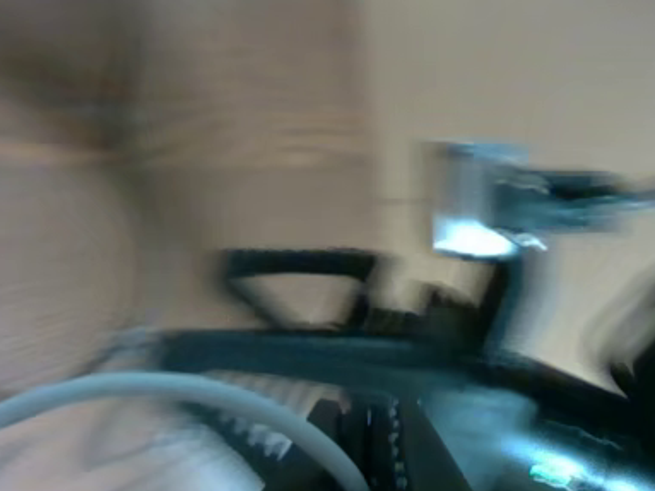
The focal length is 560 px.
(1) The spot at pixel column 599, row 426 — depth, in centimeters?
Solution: 19 centimeters
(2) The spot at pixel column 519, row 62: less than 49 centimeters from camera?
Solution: no
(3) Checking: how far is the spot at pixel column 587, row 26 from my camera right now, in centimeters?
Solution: 71 centimeters
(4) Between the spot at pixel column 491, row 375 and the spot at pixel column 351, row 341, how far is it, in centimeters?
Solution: 5 centimeters
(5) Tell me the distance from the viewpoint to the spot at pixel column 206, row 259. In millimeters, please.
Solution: 549 millimeters
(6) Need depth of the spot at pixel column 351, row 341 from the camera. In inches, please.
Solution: 6 inches
